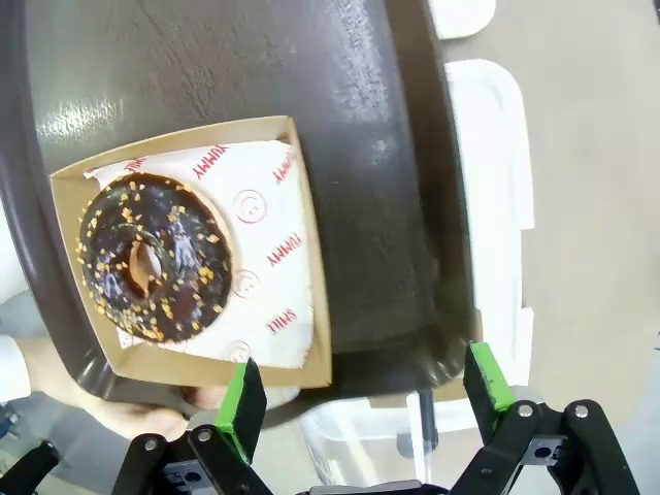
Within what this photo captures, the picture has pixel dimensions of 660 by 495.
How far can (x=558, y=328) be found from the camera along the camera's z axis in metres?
0.444

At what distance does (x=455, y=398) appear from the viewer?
45.2cm

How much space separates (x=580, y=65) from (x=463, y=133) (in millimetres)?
195

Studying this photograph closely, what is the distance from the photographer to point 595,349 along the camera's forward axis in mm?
455

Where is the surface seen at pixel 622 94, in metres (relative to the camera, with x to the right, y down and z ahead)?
(0.387, -0.208, 0.342)

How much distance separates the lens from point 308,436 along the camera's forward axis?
495 millimetres

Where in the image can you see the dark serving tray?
[393,156]

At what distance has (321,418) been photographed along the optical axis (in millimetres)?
470

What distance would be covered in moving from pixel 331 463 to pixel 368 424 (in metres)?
0.110

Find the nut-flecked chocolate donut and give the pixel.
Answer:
(152, 257)

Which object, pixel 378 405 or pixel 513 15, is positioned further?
pixel 378 405

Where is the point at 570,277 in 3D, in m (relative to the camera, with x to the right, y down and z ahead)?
(0.327, 0.030, 0.422)

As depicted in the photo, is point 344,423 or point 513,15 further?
point 344,423

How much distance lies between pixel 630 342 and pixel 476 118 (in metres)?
0.448

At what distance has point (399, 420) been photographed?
1.498 feet

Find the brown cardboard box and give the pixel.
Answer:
[302, 345]

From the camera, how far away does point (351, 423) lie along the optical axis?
0.467 meters

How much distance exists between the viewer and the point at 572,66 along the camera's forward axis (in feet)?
1.125

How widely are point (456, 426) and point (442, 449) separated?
0.074 metres
